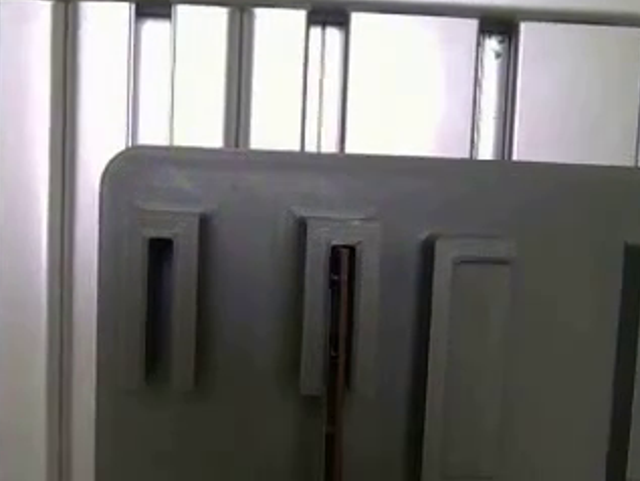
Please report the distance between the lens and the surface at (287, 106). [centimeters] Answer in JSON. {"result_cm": 18.4}
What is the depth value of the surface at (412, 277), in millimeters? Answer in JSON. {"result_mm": 178}
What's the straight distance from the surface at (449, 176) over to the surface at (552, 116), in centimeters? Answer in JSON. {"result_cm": 3.1}
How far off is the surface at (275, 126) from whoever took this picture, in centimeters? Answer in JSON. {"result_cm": 18.4}
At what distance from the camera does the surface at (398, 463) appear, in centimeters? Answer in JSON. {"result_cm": 18.0}
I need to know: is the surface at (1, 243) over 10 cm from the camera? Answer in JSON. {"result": true}
